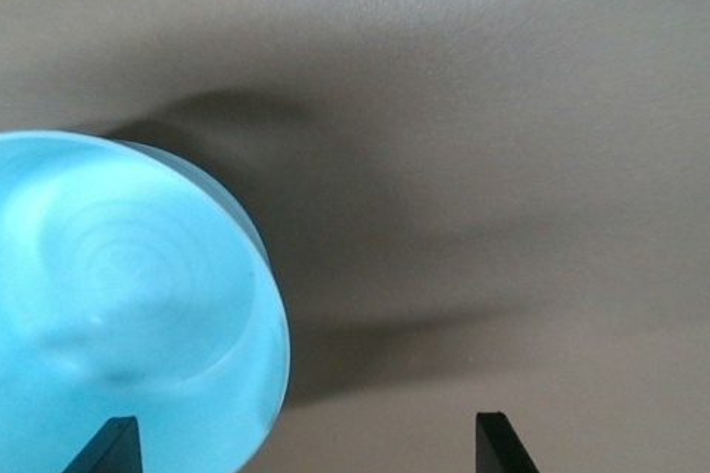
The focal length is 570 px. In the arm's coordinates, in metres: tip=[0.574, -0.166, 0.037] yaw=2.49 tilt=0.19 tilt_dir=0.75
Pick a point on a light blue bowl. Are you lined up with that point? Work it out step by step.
Light blue bowl: pixel (69, 280)
Going straight down, the gripper lands at: (319, 347)
Gap right in the image ≈ -0.086 m
Gap up in the image ≈ 0.027 m
Image right, in the arm's axes = (cos(yaw), sin(yaw)) = (cos(2.49), sin(2.49)) = (-0.795, 0.606)
Image up, in the arm's axes = (-sin(yaw), cos(yaw)) = (-0.606, -0.795)
Move = gap right * image right + gap up * image up = -0.086 * (-0.795, 0.606) + 0.027 * (-0.606, -0.795) = (0.052, -0.074) m
New position = tip + move = (0.574, -0.166) + (0.052, -0.074) = (0.626, -0.240) m
Distance to move = sqrt(0.052^2 + (-0.074)^2) = 0.090 m
Lined up (within 0.02 m)? 0.090 >= 0.02, so no
